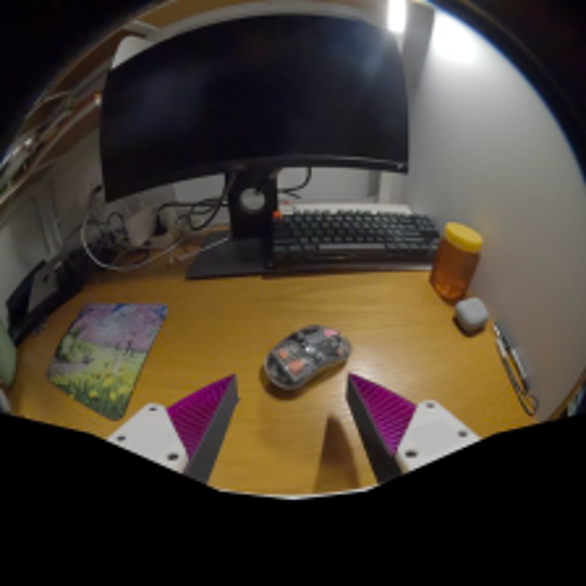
<question>How long is the small grey mouse, measured along its longest visible side? Report lengths in inches. Round it. Tell me briefly.</question>
<answer>3 in, roughly.</answer>
<question>Give the depth of the large dark monitor relative to the camera. Report lengths in inches. Round it. Tell me briefly.</question>
<answer>Looks like 9 in.</answer>
<question>hey which is further back, the keyboard or the small grey mouse
Answer in a sentence.</question>
<answer>It would be the keyboard.</answer>
<question>Now find how far the large dark monitor at [247, 100] is from the small grey mouse at [307, 351]. Report lengths in inches. Round it. Tell me briefly.</question>
<answer>approx 14 in</answer>
